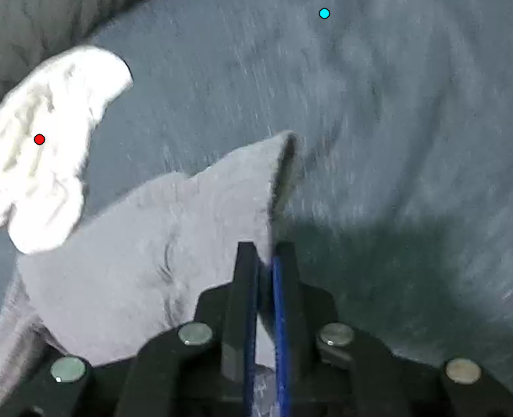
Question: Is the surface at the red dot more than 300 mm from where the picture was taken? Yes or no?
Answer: yes

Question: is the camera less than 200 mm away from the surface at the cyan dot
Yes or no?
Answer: no

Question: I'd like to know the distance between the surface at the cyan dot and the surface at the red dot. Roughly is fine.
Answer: The surface at the cyan dot and the surface at the red dot sit about 436 mm from each other.

